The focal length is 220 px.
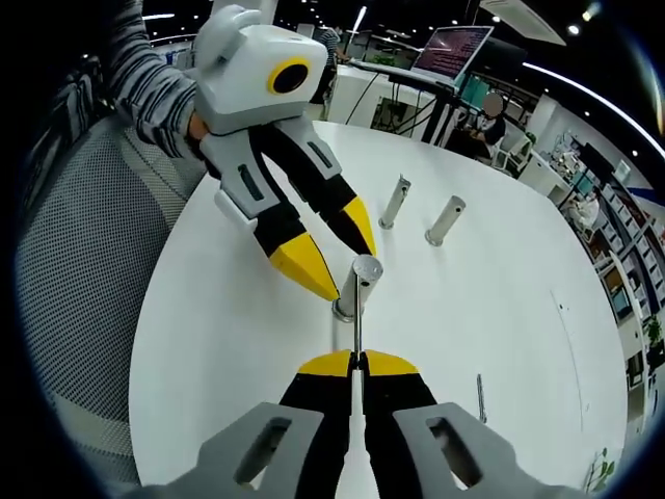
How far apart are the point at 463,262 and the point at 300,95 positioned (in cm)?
24.8

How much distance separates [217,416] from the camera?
10.3cm

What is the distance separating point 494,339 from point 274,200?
24.4cm

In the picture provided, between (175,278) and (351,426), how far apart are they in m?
0.20

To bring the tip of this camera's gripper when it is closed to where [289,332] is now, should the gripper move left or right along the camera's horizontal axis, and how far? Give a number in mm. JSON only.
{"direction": "left", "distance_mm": 48}

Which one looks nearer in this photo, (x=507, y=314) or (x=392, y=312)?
(x=392, y=312)

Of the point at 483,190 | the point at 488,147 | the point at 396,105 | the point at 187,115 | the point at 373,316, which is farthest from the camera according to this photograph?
the point at 396,105

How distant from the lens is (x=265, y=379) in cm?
13.1

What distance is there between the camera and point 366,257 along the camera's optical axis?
0.445 ft

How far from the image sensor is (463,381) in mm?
154

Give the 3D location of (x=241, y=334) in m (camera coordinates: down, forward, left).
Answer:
(0.061, 0.148, 0.080)

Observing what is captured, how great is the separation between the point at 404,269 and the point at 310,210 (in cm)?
12.3

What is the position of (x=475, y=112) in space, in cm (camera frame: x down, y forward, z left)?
(-136.9, 152.7, -124.6)

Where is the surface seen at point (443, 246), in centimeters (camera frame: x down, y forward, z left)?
(-0.9, 25.5, -12.0)

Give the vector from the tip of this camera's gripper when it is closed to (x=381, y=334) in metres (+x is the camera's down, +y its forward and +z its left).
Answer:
(0.004, 0.047, -0.025)

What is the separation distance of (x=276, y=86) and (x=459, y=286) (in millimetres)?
246

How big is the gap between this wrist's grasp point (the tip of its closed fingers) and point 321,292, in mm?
44

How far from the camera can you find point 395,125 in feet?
6.95

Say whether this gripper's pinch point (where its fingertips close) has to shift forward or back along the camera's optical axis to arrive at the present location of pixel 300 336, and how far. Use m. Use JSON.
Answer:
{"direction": "forward", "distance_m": 0.033}

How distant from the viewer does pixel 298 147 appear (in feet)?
0.45

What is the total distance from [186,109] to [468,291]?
311 mm

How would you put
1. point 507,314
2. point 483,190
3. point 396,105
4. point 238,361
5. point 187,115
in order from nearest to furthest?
point 187,115
point 238,361
point 507,314
point 483,190
point 396,105

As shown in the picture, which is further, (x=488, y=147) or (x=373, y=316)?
(x=488, y=147)

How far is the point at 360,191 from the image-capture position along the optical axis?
0.29m

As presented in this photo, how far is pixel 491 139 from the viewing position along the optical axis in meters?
1.61

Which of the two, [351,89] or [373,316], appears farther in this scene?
[351,89]

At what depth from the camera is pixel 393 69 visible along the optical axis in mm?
370
